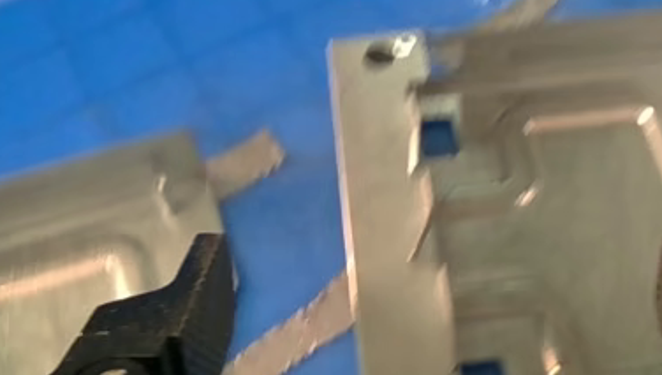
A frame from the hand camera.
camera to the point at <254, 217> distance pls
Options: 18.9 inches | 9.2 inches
9.2 inches
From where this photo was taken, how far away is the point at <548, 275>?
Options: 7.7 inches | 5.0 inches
7.7 inches
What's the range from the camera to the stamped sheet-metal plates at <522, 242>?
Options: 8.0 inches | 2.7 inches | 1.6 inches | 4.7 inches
8.0 inches
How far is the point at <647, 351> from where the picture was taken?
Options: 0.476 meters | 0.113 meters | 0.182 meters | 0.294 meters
0.182 meters
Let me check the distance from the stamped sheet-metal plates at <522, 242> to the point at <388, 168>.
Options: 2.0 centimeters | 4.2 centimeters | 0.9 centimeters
4.2 centimeters
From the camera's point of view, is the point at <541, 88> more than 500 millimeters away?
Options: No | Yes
No
